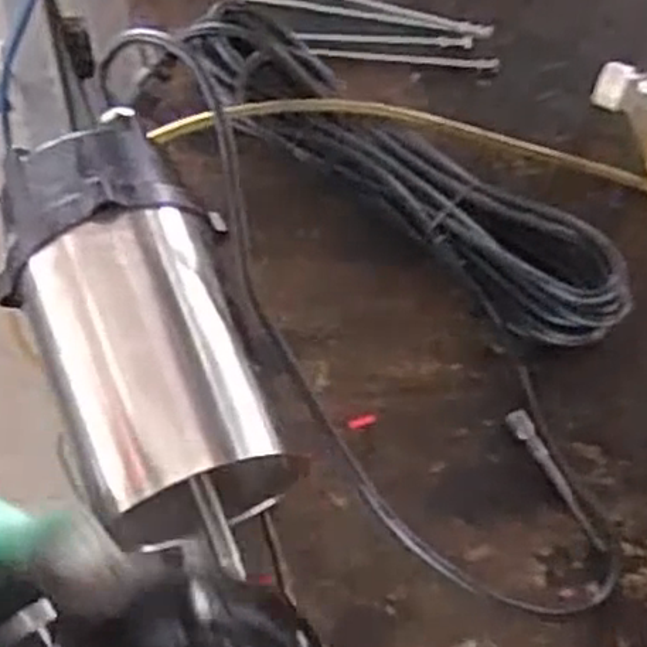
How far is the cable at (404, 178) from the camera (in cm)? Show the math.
Edges: (185, 41), (619, 325)
Physical size ~ 35.8 cm
Size in pixels = sqrt((619 - 185)**2 + (325 - 41)**2) = 519 px
Focal length ~ 940 px
Depth = focal length * physical size / size in pixels = 940 * 35.8 / 519 = 64.8 cm
